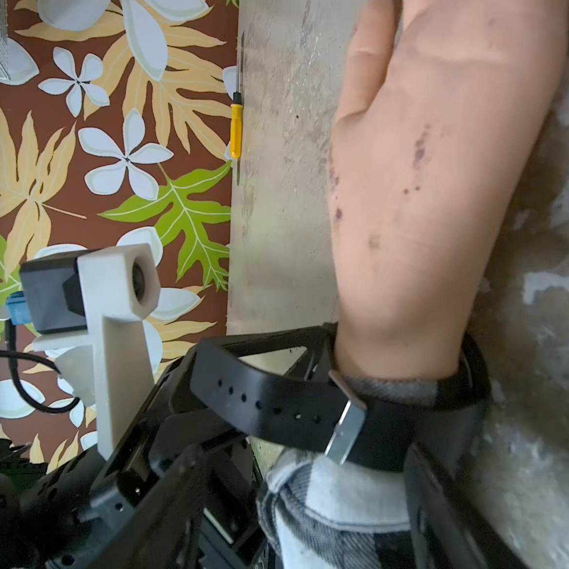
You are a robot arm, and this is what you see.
Where does the plaid sleeve sit laterally compared with the fingertips?
0.3 inches to the right

I'm aiming for the buckle: left or right from here?
right

How far should the end effector advance along its axis to be level with the buckle?
0.3 inches

vertical distance from gripper axis to the plaid sleeve (gripper frame)?
0.7 inches down

